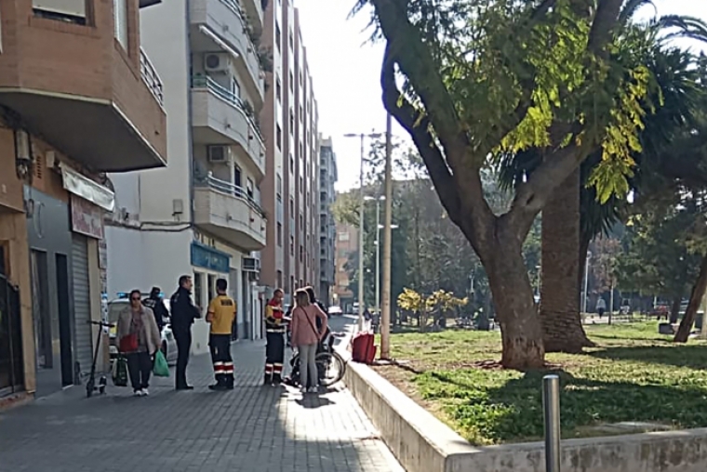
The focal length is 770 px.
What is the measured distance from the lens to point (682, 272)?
35.7m

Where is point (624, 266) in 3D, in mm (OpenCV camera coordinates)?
(14003, 1561, 39875)

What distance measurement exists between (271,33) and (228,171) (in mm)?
16278

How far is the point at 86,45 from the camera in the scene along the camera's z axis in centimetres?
959

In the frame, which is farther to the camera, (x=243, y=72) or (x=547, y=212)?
(x=243, y=72)

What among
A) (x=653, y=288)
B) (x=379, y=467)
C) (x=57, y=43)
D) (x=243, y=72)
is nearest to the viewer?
(x=379, y=467)

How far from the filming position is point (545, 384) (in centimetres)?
362

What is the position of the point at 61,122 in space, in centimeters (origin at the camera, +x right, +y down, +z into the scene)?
(-399, -156, 1056)

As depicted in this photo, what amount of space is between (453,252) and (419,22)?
147 ft

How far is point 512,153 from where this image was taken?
57.0ft

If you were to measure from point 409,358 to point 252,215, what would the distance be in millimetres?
14241

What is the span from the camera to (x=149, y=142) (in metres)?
12.7

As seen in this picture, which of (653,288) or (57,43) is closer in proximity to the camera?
(57,43)

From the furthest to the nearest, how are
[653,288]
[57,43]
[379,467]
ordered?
[653,288]
[57,43]
[379,467]

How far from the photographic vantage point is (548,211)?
15305mm

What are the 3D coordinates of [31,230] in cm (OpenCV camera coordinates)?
(-448, -7, 1074)

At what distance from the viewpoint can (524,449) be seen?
537cm

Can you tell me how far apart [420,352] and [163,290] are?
9720 mm

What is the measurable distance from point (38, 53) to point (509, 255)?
6.50m

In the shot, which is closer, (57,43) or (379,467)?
(379,467)

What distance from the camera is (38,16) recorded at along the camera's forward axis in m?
9.28

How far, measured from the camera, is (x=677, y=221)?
29484mm

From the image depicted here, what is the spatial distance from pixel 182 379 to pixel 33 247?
3189 millimetres
